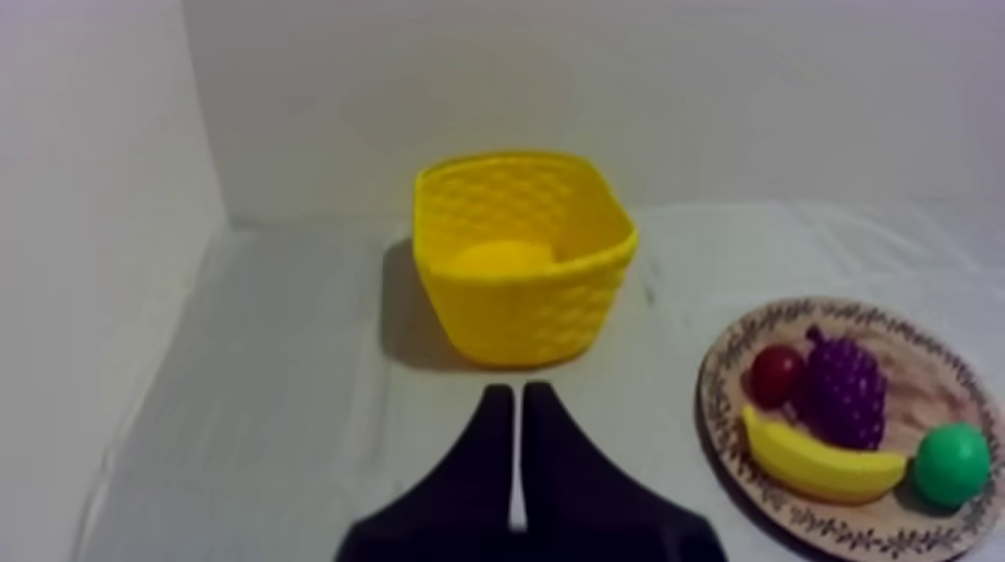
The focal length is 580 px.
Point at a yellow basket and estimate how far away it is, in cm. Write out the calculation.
Pixel: (524, 277)
Endpoints: (415, 260), (631, 260)
Span in pixels = 631 - 415 = 216 px
Actual span ≈ 17.9 cm
Depth = focal length · actual span / span in pixels = 580 · 17.9 / 216 = 48.1 cm
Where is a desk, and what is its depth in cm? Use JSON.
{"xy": [284, 434], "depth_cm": 45.9}
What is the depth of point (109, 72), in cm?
44.1
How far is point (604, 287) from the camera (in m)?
0.483
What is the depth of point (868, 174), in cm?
74.1
